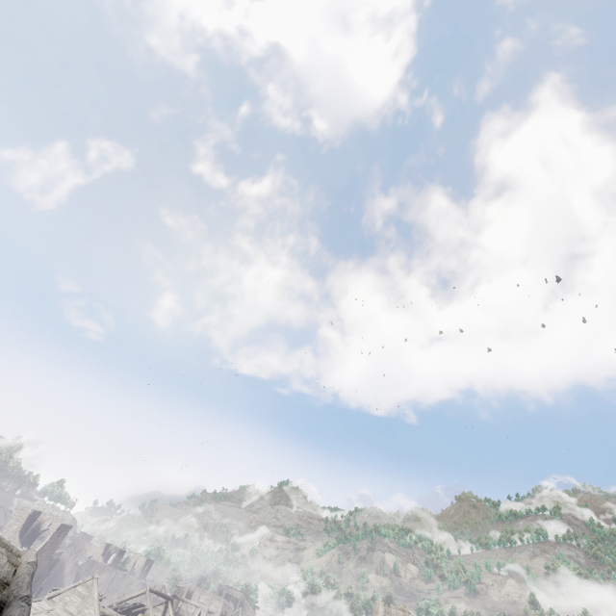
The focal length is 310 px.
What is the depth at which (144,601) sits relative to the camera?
6938cm

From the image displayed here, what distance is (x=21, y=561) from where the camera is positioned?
11.5 metres

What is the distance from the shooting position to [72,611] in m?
29.9

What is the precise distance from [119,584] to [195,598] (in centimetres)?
2796

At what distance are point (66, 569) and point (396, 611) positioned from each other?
2864 inches

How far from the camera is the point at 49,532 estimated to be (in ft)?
159

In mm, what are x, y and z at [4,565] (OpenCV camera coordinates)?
(-10360, 8784, 10508)

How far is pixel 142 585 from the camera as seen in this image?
7081cm

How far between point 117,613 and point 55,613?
9.88 metres

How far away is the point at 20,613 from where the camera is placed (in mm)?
6879

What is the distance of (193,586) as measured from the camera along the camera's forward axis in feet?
202

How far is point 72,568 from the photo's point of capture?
63594mm

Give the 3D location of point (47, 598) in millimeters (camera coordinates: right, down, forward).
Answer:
(-26416, 29443, 31250)

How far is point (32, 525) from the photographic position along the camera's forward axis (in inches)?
1922

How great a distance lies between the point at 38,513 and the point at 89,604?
2948 centimetres

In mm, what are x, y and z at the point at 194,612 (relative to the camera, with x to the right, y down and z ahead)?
(-19645, 52915, 53500)

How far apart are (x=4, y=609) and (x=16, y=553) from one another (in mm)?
7094

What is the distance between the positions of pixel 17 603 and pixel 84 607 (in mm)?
34742
